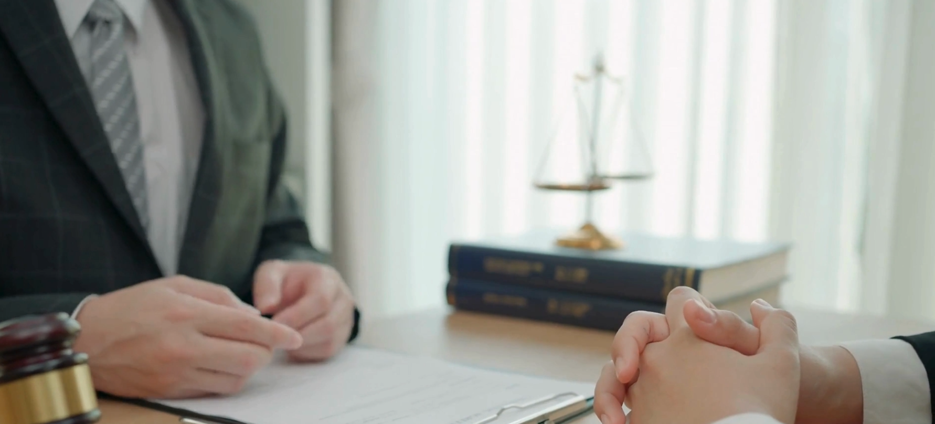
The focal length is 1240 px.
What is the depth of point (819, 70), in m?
1.573
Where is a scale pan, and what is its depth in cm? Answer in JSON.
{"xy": [574, 186], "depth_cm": 119.1}
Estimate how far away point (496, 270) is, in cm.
116.9
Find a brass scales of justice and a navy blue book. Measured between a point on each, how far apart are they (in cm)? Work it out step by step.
Brass scales of justice: pixel (593, 154), depth ≈ 122.3 cm
Navy blue book: pixel (625, 267), depth ≈ 108.4 cm
Offset in the image plane ≈ 10.7 cm
Depth offset = 122.3 - 108.4 = 13.9 cm
Distance = sqrt(offset in the image plane^2 + depth offset^2) = sqrt(10.7^2 + 13.9^2) = 17.5 cm
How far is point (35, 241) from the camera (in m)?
1.022
